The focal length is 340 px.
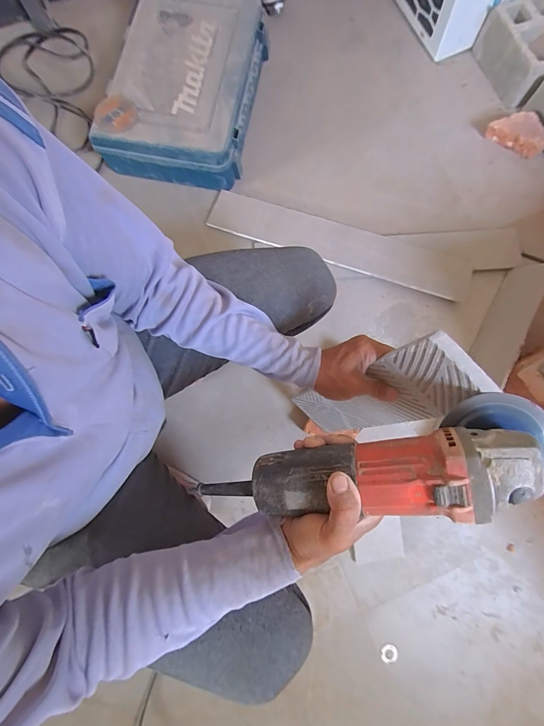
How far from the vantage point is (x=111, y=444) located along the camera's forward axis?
0.354 meters

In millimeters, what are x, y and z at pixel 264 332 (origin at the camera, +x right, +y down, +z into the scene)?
(-8, -36, 401)

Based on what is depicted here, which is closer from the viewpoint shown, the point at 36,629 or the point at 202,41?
the point at 36,629

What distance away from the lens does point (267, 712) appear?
607 millimetres

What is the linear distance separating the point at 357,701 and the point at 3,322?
31.46 inches

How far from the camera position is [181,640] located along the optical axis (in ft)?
1.016

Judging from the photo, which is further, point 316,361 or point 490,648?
point 490,648

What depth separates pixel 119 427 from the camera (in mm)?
364

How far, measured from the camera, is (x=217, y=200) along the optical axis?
784 mm

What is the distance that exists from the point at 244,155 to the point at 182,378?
2.041 ft

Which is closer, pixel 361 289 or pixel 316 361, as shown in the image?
pixel 316 361

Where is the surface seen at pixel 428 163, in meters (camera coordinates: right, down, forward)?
(0.385, -0.487, 0.797)

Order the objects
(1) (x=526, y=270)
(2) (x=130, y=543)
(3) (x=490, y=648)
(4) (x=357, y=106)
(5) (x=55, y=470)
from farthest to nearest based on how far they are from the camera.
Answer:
(4) (x=357, y=106) → (1) (x=526, y=270) → (3) (x=490, y=648) → (2) (x=130, y=543) → (5) (x=55, y=470)

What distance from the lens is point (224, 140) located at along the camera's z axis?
2.211 feet

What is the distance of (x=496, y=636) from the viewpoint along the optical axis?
60.2 centimetres

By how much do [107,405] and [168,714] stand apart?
657mm

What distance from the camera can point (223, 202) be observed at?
2.565 feet

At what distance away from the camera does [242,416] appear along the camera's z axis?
0.712 m

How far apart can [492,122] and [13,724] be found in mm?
1174

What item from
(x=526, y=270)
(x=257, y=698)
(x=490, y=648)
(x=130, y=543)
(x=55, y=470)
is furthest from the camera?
(x=526, y=270)

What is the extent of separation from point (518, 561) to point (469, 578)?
101mm

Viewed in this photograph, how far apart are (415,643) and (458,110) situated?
1.183 m

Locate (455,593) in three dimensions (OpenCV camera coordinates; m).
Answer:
(0.347, 0.434, 0.618)
